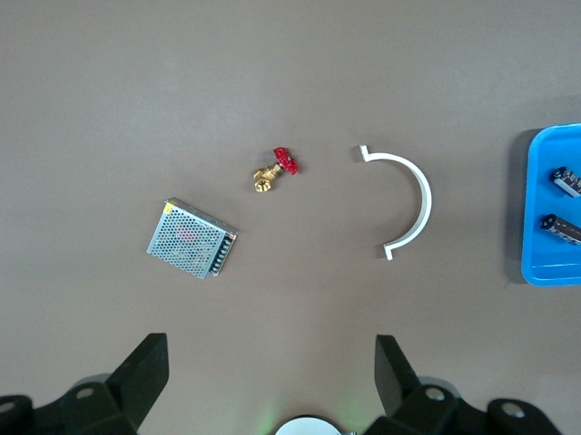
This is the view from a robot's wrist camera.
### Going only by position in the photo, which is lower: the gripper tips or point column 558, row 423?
Point column 558, row 423

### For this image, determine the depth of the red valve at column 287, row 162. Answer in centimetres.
Approx. 54.6cm

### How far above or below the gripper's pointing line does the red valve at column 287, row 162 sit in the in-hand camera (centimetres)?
Up by 11.9cm

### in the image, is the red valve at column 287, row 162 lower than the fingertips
No

